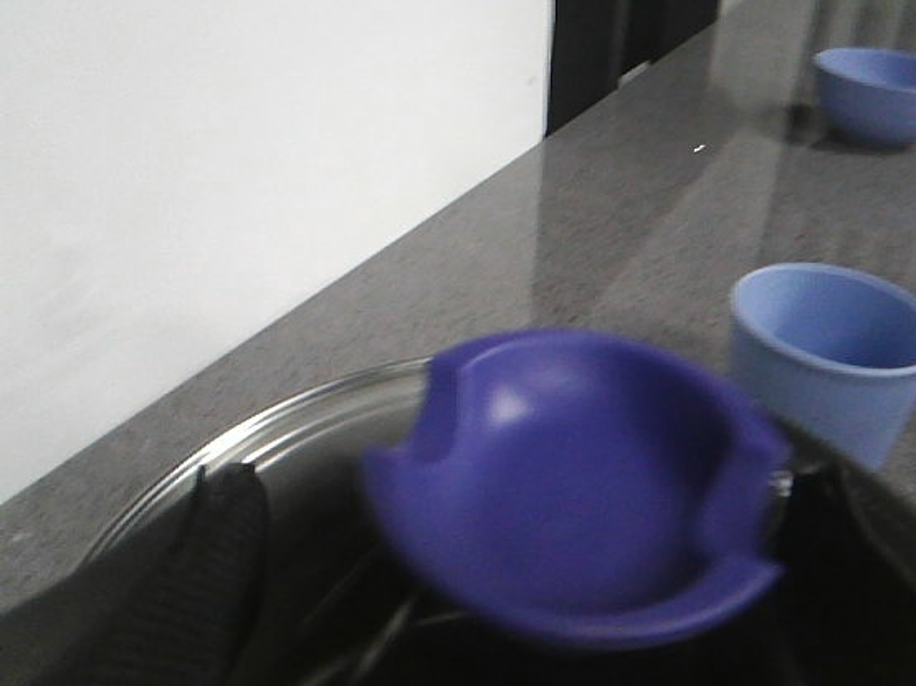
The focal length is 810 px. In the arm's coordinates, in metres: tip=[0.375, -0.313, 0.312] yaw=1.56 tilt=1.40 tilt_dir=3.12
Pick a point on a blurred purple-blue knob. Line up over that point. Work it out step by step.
Blurred purple-blue knob: at (577, 476)
Where the gripper would land: (527, 526)
Error right in the image ≈ 0.007 m
Error up in the image ≈ 0.005 m
Image right, in the arm's axes = (cos(yaw), sin(yaw)) = (cos(1.56), sin(1.56)) = (0.011, 1.000)
Image up, in the arm's axes = (-sin(yaw), cos(yaw)) = (-1.000, 0.011)
Move = error right × image right + error up × image up = 0.007 × (0.011, 1.000) + 0.005 × (-1.000, 0.011) = (-0.005, 0.007) m
New position = tip + move = (0.375, -0.313) + (-0.005, 0.007) = (0.370, -0.306) m
Distance to move = √((-0.005)² + 0.007²) = 0.009 m
Already lined up (within 0.02 m)? 0.009 < 0.02, so yes
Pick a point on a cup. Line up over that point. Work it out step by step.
Cup: at (835, 344)
Where the gripper would land: (527, 526)
Error right in the image ≈ 0.142 m
Error up in the image ≈ 0.212 m
Image right, in the arm's axes = (cos(yaw), sin(yaw)) = (cos(1.56), sin(1.56)) = (0.011, 1.000)
Image up, in the arm's axes = (-sin(yaw), cos(yaw)) = (-1.000, 0.011)
Move = error right × image right + error up × image up = 0.142 × (0.011, 1.000) + 0.212 × (-1.000, 0.011) = (-0.210, 0.144) m
New position = tip + move = (0.375, -0.313) + (-0.210, 0.144) = (0.165, -0.169) m
Distance to move = √((-0.210)² + 0.144²) = 0.255 m
Already lined up (within 0.02 m)? 0.255 ≥ 0.02, so no
